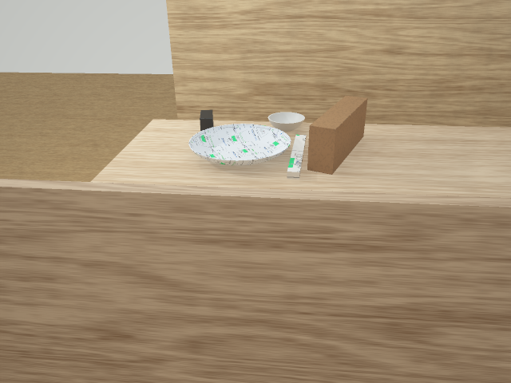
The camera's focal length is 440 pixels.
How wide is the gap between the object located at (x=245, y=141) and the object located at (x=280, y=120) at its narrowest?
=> Approximately 0.038 m
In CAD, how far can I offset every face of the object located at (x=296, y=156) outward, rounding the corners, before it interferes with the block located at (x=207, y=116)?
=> Approximately 0.218 m
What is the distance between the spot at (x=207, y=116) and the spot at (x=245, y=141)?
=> Approximately 0.136 m
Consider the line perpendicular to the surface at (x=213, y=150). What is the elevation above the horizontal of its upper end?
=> Approximately 88 deg
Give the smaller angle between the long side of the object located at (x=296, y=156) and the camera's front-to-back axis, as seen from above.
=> Approximately 10 deg
